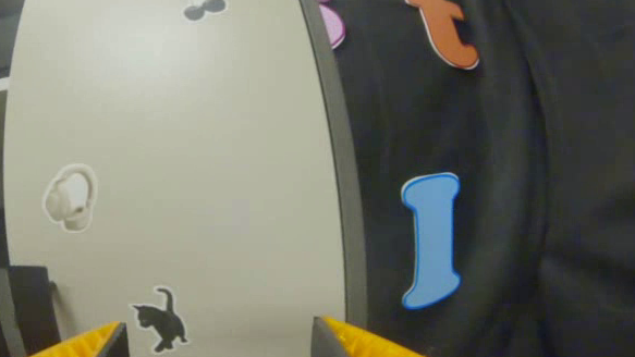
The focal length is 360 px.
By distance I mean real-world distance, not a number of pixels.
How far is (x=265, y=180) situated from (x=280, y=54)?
0.108m

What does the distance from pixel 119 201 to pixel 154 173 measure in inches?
1.28

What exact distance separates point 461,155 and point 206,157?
58.5 cm

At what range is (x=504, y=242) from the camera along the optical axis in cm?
68.7

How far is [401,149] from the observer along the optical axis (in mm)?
633

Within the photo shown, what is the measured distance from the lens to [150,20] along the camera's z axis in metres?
0.222

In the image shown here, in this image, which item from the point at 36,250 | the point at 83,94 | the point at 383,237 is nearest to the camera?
the point at 36,250

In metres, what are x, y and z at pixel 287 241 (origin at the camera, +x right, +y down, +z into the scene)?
(-0.020, 0.048, 0.233)

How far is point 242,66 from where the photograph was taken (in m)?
0.238

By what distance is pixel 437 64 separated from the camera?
26.96 inches

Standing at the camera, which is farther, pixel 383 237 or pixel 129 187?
pixel 383 237

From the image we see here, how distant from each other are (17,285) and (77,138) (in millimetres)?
122

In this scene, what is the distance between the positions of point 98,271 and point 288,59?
22.1 cm

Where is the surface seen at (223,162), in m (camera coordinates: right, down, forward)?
(-0.062, -0.012, 0.226)

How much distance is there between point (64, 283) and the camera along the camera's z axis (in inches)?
7.19

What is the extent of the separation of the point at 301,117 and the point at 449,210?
0.506 metres

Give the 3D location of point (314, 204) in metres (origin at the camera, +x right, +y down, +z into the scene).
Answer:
(-0.002, 0.020, 0.241)

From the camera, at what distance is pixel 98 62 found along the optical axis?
206 mm

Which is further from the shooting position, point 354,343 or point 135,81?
point 135,81

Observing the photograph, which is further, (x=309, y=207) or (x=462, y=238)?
(x=462, y=238)

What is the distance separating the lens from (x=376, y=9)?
2.183 ft

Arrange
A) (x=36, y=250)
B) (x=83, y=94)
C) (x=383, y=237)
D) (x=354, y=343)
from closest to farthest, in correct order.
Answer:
(x=354, y=343)
(x=36, y=250)
(x=83, y=94)
(x=383, y=237)

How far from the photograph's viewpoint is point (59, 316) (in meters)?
0.178
